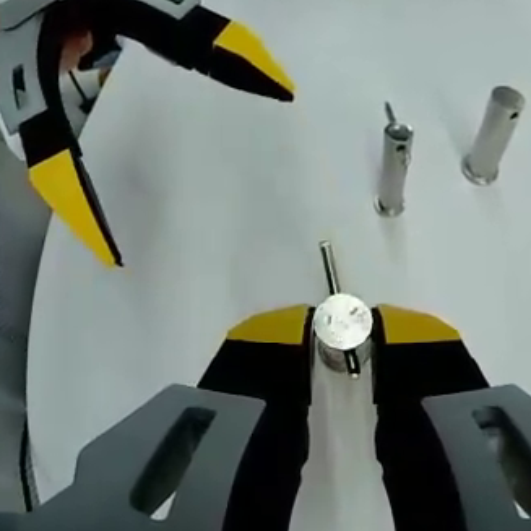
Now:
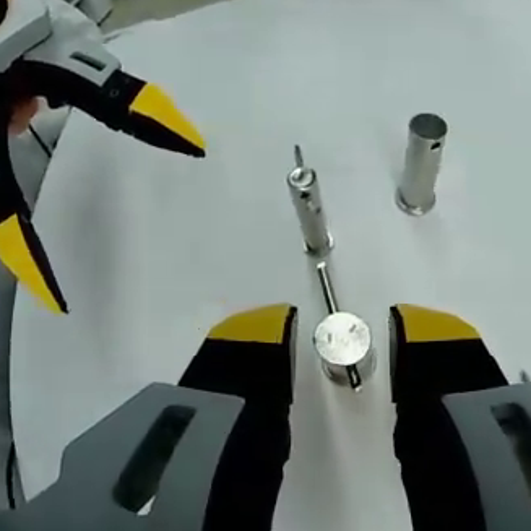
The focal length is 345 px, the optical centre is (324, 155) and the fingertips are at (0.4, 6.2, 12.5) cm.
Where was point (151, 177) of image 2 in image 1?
[202, 134]
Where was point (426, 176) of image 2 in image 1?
[496, 146]
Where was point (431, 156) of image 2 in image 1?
[508, 125]
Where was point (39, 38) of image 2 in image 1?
out of view
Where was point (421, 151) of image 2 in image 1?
[498, 120]
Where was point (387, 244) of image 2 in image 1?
[454, 210]
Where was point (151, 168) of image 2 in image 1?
[203, 124]
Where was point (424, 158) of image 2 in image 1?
[500, 127]
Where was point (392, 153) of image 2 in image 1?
[455, 126]
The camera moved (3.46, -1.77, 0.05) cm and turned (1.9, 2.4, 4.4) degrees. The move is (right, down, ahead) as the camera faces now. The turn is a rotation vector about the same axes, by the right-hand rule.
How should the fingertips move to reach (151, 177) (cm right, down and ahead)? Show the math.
Same point in image 1: (202, 134)
Lens distortion: too large to triangulate
Depth by eye ~ 24.9 cm
Right of the camera ~ -13.8 cm
Down from the camera ~ 1.8 cm
Offset = (right, down, depth) - fingertips = (-13.8, 1.8, 24.9) - (0.4, 6.2, 12.5) = (-14.2, -4.4, 12.4) cm
Between the fingers? no
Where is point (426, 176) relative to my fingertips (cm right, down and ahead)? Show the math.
Same point in image 1: (496, 146)
Lens distortion: too large to triangulate
Depth by eye ~ 18.0 cm
Right of the camera ~ 5.5 cm
Down from the camera ~ 1.1 cm
Offset = (right, down, depth) - fingertips = (5.5, 1.1, 18.0) - (0.4, 6.2, 12.5) = (5.1, -5.1, 5.5) cm
Between the fingers? no
